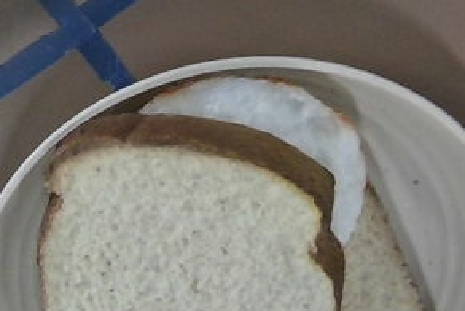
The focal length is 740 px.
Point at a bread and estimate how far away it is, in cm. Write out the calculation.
Pixel: (191, 255)
Edge pixels: (40, 273), (339, 289)
Size in the image = √((339 - 40)² + (289 - 273)²) = 299 px
Real size ≈ 9.8 cm
Distance = focal length · real size / size in the image = 740 · 9.8 / 299 = 24.3 cm
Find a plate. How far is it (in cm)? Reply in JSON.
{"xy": [443, 192], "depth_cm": 27.1}
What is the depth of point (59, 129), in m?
0.24
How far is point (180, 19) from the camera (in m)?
0.25
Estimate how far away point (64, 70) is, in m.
0.26
